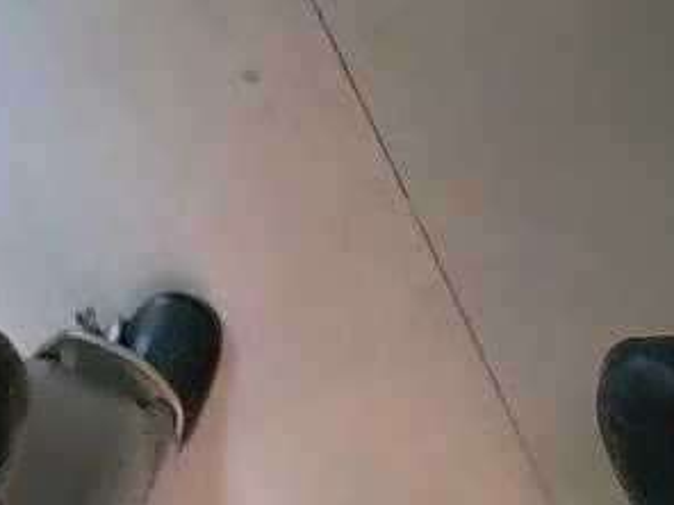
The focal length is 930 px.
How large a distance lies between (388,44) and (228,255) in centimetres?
17.3

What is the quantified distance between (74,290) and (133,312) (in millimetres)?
45

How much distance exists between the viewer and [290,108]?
1.976 feet

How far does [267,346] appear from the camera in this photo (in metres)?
0.619

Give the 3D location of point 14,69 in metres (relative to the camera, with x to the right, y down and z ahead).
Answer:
(-0.214, -0.122, 0.600)

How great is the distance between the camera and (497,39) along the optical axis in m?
0.602

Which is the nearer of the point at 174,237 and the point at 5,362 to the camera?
the point at 5,362

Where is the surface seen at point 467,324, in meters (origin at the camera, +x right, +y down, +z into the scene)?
(0.086, 0.048, 0.621)

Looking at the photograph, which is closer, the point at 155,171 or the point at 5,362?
the point at 5,362

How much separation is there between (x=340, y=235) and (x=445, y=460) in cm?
17.0

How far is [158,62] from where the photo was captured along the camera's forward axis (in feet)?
1.962

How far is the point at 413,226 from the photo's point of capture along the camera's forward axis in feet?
2.006

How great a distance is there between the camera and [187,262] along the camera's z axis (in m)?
0.615

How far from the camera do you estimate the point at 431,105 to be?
0.606 m

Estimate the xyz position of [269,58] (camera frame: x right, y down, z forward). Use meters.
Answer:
(-0.044, -0.126, 0.599)

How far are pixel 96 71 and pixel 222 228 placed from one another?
13.2 cm

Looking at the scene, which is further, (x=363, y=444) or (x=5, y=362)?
(x=363, y=444)

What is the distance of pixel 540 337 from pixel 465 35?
0.669 ft

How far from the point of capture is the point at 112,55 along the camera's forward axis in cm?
59.7

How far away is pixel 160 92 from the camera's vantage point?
0.601 meters

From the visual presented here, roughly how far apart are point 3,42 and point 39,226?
123mm
